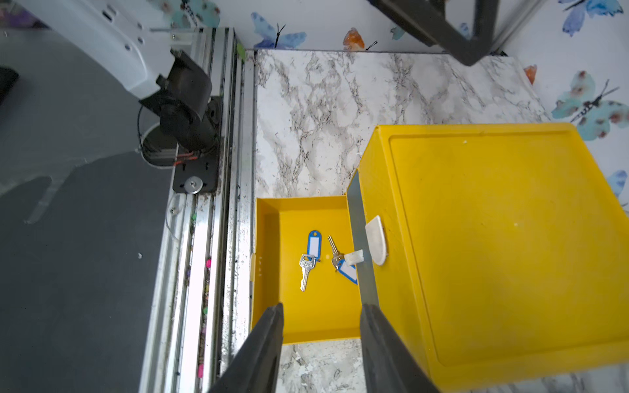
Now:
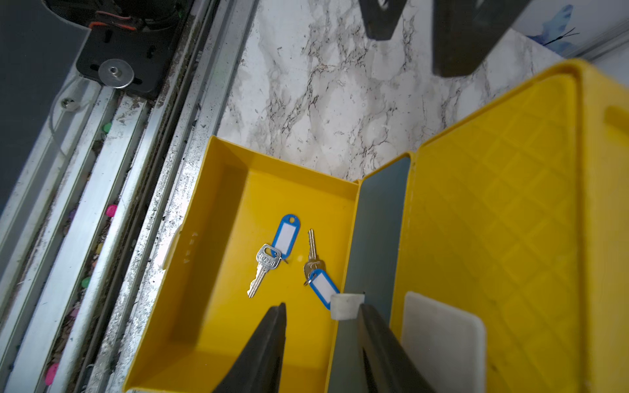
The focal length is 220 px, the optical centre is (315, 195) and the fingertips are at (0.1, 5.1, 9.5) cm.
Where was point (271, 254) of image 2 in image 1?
[308, 259]
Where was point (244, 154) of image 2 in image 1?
[275, 203]
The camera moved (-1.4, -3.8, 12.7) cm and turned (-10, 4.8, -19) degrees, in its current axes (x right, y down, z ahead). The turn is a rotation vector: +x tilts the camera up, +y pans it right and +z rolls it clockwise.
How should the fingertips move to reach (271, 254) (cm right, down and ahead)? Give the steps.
In image 1: (308, 259)
Lens distortion: small
With the camera's turn undone = (308, 259) rotated by (10, -4.8, 19) degrees = (276, 211)
Shift in y = 211 − 254 = -43 px
Pixels from centre = 211 − 195 = 16 px
Depth = (focal length × move down − pixels from centre × move ahead) / shift = (220 × (-3.8) − 16 × 12.7) / (-43) = (-836 − 203.2) / (-43) = -1039.2 / (-43) = 24.2 cm
Right of the camera ≈ -4.9 cm
Down from the camera ≈ 6.1 cm
Offset = (right, down, depth) − fingertips = (-4.9, 6.1, 24.2) − (0.1, 5.1, 9.5) = (-5.0, 1.0, 14.7) cm
If I closed now, would that point be between the fingertips? no
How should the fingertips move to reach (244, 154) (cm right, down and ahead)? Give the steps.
In image 1: (275, 203)
Lens distortion: small
With the camera's turn undone = (275, 203) rotated by (10, -4.8, 19) degrees = (261, 148)
Shift in x = 261 − 244 = 17 px
Pixels from centre = 261 − 315 = -54 px
Depth = (focal length × move right − pixels from centre × move ahead) / shift = (220 × (-1.4) − (-54) × 12.7) / 17 = (-308 − (-685.8)) / 17 = 377.8 / 17 = 22.2 cm
Right of the camera ≈ -7.2 cm
Down from the camera ≈ -3.8 cm
Offset = (right, down, depth) − fingertips = (-7.2, -3.8, 22.2) − (0.1, 5.1, 9.5) = (-7.3, -8.9, 12.7) cm
If I closed now, would that point be between the fingertips? no
